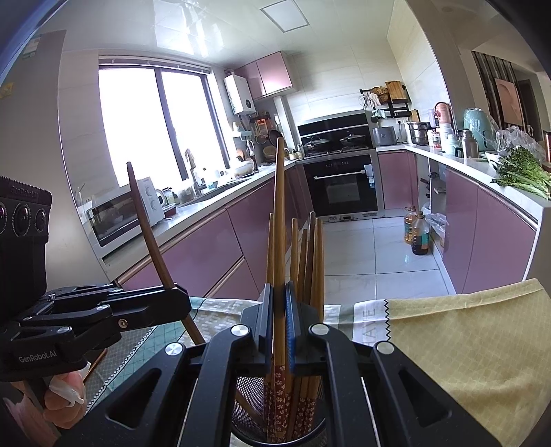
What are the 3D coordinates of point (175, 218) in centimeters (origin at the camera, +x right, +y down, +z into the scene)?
(-50.3, -9.8, 96.3)

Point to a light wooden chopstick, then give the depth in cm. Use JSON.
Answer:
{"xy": [279, 213], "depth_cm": 14.3}

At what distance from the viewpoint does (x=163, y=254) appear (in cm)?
75.6

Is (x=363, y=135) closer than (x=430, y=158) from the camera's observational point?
No

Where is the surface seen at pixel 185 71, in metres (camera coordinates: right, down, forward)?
(-0.957, -1.764, 1.549)

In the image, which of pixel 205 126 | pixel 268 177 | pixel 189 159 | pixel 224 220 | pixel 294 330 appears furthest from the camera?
pixel 205 126

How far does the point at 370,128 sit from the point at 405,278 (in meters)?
1.805

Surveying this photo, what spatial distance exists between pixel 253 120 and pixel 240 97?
0.417 m

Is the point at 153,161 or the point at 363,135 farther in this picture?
the point at 363,135

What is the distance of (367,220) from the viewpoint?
7.286ft

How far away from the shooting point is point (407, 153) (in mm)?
1727

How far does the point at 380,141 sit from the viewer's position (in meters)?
1.905

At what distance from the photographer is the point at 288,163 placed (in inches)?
83.52

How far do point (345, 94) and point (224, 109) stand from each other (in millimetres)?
1509

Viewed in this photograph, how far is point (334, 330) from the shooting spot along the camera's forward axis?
7.7 centimetres

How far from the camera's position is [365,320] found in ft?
0.868

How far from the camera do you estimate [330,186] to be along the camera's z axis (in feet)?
7.373

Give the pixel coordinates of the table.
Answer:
(465,344)

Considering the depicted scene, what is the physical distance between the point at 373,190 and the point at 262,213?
1314 millimetres
